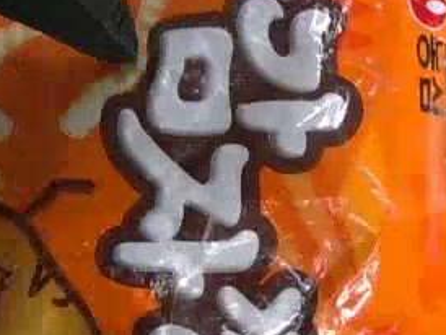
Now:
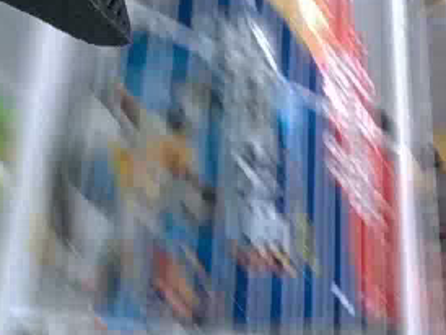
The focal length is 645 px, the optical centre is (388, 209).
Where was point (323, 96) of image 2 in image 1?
out of view
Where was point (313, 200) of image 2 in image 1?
out of view
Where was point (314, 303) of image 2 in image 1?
out of view
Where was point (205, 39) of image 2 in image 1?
out of view
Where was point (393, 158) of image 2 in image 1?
out of view
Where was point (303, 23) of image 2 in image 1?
out of view
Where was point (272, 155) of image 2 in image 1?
out of view
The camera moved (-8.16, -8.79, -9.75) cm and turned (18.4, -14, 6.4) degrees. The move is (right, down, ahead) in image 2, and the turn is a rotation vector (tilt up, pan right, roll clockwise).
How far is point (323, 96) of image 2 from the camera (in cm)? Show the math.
Match in image 1: out of view, so can't triangulate
Depth by eye ≈ 45.0 cm
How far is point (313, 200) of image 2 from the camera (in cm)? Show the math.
Match in image 1: out of view, so can't triangulate
Depth by eye ≈ 43.3 cm
